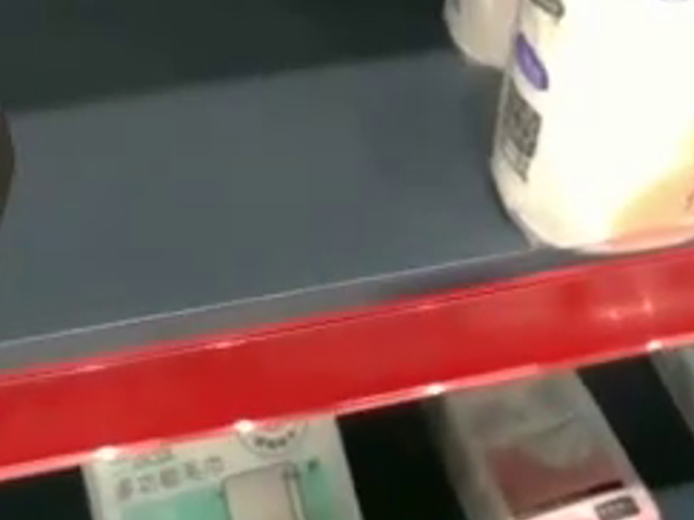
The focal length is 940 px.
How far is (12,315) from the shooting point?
0.323m

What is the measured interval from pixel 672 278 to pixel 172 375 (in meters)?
0.181

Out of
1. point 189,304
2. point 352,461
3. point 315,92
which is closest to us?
point 189,304

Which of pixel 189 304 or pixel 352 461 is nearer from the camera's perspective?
pixel 189 304

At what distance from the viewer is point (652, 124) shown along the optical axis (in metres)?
0.295

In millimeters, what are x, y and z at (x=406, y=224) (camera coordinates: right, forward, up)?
(23, 358, 14)

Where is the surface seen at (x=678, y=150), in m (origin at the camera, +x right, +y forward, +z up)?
(0.106, 0.305, 0.035)

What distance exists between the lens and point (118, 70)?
0.424m

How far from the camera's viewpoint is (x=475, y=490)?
685mm

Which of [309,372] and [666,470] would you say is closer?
[309,372]

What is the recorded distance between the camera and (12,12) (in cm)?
45.5

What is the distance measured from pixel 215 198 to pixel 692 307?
18.2cm

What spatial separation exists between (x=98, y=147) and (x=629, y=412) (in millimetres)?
514

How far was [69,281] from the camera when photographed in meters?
0.335

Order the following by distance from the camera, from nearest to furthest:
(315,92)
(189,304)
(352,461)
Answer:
(189,304) < (315,92) < (352,461)

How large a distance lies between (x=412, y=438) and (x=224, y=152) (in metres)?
0.409

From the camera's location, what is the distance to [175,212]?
0.361 m

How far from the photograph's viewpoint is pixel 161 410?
12.77 inches

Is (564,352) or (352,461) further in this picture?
(352,461)

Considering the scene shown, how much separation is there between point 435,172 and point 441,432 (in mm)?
380

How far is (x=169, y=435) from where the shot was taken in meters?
0.329

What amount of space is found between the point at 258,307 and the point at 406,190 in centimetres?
8.2

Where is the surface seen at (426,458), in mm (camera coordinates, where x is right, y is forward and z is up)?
(60, 729, -148)
